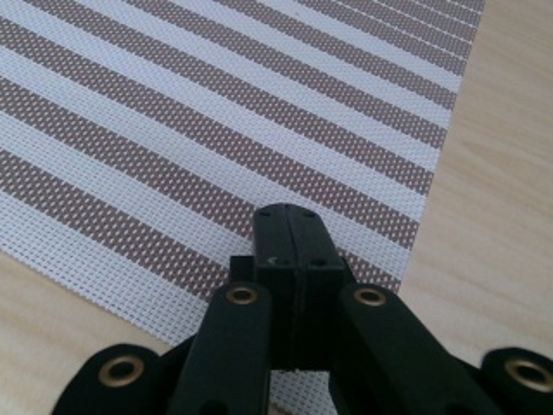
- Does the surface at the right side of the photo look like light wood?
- Yes, it looks like light wood.
- Find the distance between the spot at (28, 180) and the camera. In inches, please. A rough figure will do.
- It's roughly 4 in from the lens.
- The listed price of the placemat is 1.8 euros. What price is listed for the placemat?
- The listed price is 1.8 euros.
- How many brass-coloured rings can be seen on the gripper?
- Four rings.
- Is the striped weave seen at (165, 147) nearer than 3 in to the camera or not?
- nope
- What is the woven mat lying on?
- The mat is lying on a pale, wood-look surface.
- Is the distance from the camera to the spot at (413, 149) smaller than the distance from the camera to the spot at (180, 191)?
- nope
